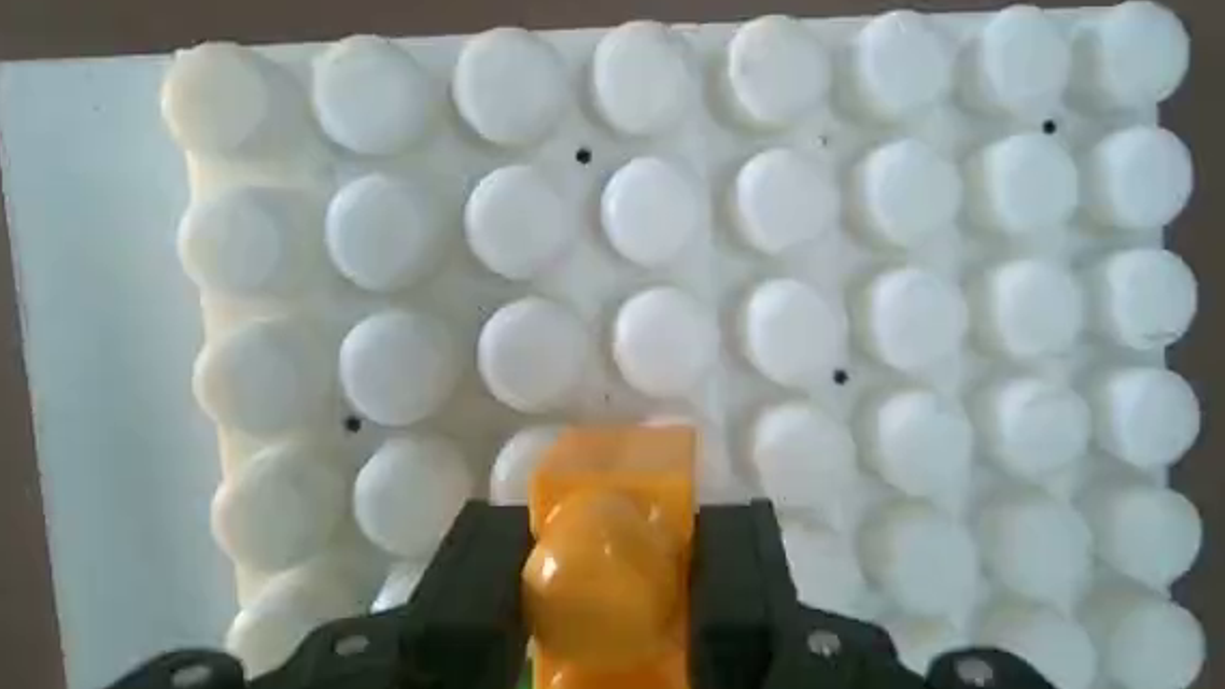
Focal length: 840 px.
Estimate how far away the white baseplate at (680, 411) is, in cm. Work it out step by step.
Actual span ≈ 24.0 cm
Edge pixels: (221, 428), (1191, 393)
Span in pixels = √((1191 − 221)² + (428 − 393)²) = 971 px
Depth = focal length × actual span ÷ span in pixels = 840 × 24.0 ÷ 971 = 20.8 cm
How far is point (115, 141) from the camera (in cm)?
20.2
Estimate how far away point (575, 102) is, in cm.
20.0
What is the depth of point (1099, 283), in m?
0.21
